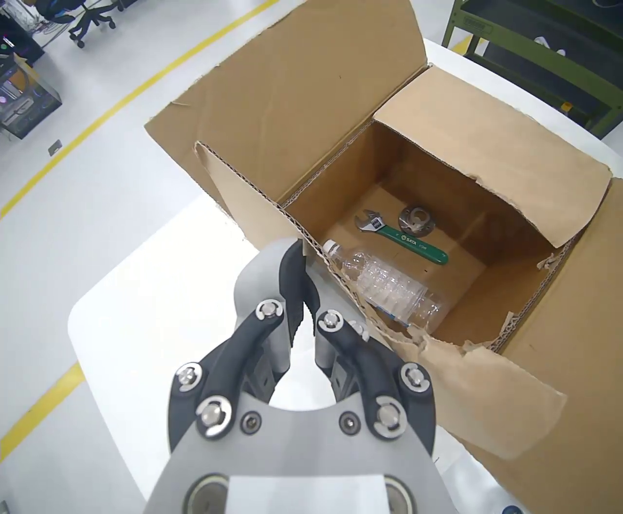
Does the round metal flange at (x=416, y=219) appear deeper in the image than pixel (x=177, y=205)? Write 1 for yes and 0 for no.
0

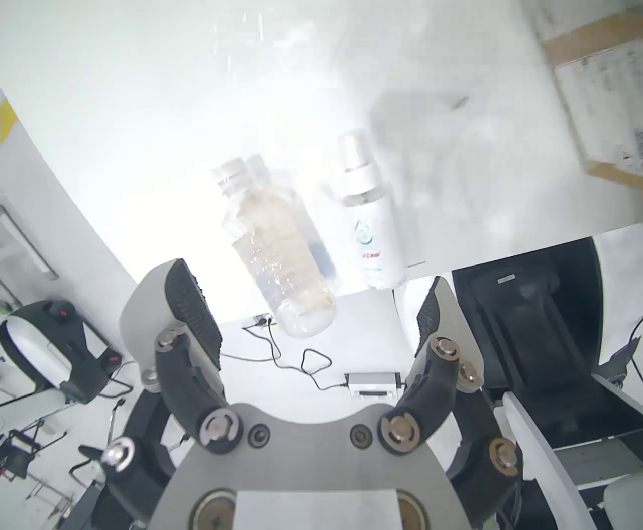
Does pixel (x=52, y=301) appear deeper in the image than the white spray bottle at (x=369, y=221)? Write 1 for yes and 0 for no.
1

